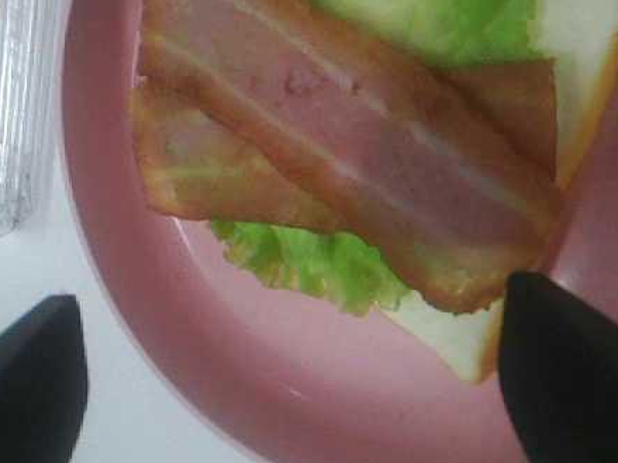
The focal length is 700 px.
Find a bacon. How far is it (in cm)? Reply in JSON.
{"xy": [342, 110], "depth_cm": 17.8}
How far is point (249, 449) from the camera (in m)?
0.202
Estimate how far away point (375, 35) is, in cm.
17.8
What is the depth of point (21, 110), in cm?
29.4
